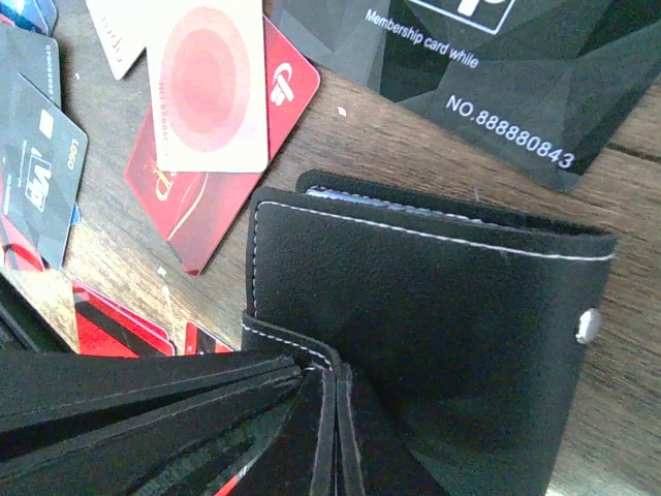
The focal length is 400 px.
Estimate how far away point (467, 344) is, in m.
0.076
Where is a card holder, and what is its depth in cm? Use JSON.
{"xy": [460, 302], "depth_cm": 7.6}
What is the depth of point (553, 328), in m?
0.068
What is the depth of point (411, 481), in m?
0.052
